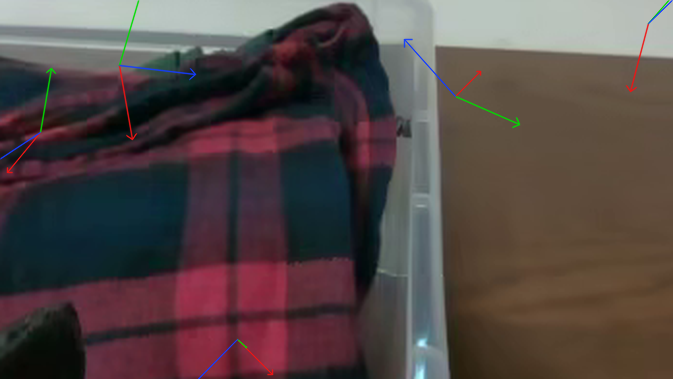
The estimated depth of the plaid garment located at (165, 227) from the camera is 7.0 inches.
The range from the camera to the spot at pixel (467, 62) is 22.6 inches.
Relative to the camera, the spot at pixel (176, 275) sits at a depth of 6.6 inches.
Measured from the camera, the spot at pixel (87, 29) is 14.3 inches away.
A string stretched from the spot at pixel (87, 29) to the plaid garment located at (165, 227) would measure 9.1 inches.
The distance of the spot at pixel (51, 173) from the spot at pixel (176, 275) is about 2.7 inches.
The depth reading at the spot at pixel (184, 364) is 6.4 inches.
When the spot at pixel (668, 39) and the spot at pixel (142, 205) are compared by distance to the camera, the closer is the spot at pixel (142, 205).
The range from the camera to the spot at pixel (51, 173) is 8.2 inches.
